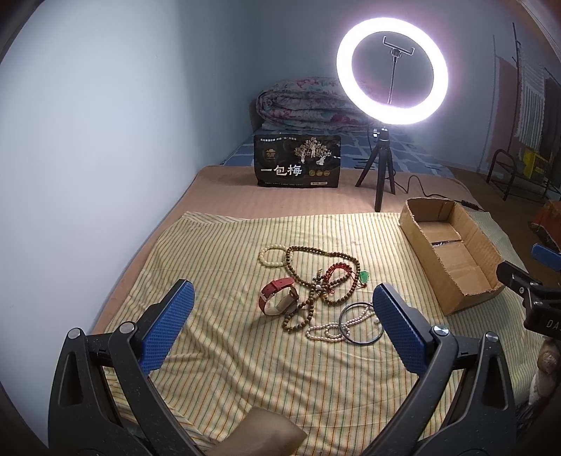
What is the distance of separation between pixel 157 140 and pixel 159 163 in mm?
63

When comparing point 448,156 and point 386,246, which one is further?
point 448,156

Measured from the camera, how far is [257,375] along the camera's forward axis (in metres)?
0.224

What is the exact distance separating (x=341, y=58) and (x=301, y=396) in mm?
606

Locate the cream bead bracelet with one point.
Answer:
[271,255]

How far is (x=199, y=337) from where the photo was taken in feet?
0.869

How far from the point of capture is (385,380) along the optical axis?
7.87 inches

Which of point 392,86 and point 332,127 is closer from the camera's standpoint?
point 392,86

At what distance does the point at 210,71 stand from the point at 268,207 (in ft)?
1.966

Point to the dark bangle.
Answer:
(361, 324)

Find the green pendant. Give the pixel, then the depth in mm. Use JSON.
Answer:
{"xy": [364, 276], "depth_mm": 340}

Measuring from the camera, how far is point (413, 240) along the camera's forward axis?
371 mm

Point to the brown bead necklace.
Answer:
(315, 276)

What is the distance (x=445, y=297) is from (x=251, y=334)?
1.009ft

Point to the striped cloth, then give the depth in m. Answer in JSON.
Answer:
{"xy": [217, 350], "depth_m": 0.250}

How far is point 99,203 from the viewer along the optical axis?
308 mm

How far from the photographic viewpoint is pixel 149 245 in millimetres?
419

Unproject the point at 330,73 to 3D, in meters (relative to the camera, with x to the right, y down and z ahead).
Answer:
(0.341, -1.017, 1.212)

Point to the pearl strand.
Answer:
(328, 330)

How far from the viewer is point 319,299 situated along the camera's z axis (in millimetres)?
318

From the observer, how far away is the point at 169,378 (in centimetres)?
20.9

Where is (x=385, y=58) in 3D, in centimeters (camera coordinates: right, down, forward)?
(22.6, -35.6, 33.0)

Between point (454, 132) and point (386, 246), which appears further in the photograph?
point (454, 132)
